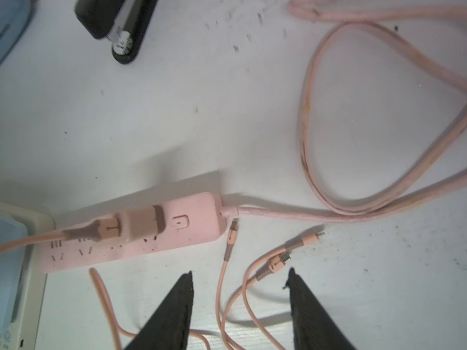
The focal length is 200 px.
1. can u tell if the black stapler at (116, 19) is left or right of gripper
The black stapler at (116, 19)? left.
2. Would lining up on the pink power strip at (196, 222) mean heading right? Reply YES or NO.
NO
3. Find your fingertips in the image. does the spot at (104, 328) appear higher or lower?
The spot at (104, 328) is lower in the image.
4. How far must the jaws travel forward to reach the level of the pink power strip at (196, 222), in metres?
About 0.085 metres, forward only.
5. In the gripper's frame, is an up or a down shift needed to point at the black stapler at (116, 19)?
In the gripper's frame, pointing straight at the black stapler at (116, 19) requires the gripper to move up.
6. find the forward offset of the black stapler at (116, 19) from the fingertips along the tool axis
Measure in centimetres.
Estimated 20.7 centimetres.
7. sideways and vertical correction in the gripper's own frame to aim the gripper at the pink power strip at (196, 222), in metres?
The gripper should go 0.041 metres left and 0.035 metres down.
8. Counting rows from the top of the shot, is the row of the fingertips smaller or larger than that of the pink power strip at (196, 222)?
The row number is larger for the fingertips.
